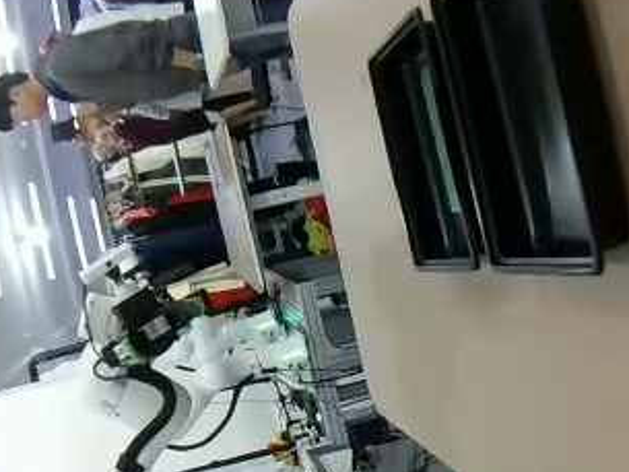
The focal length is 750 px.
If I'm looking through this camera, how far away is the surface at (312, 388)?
259.3 centimeters

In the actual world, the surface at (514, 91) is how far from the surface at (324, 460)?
276.1 centimeters

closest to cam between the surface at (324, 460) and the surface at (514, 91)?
the surface at (514, 91)

